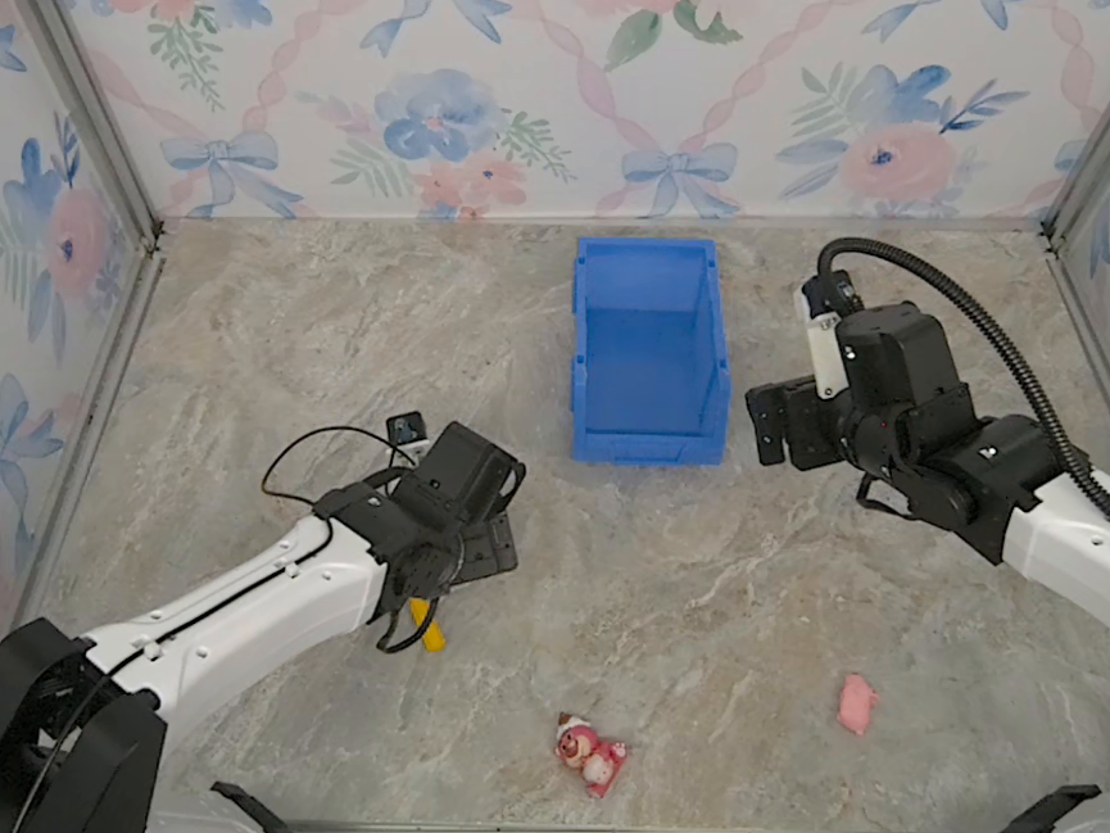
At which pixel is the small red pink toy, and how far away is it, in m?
(599, 760), 0.795 m
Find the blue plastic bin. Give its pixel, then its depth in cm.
(631, 298), 111.2 cm
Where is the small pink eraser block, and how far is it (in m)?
(857, 701), 0.837 m
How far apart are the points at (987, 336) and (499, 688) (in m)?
0.54
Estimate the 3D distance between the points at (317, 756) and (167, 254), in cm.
66.8
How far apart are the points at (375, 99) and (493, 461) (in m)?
0.58
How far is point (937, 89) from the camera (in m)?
1.11
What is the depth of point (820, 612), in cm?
91.1
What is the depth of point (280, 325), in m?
1.13
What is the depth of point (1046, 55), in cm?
106.7
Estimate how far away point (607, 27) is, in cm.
105.1
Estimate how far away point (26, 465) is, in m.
0.99
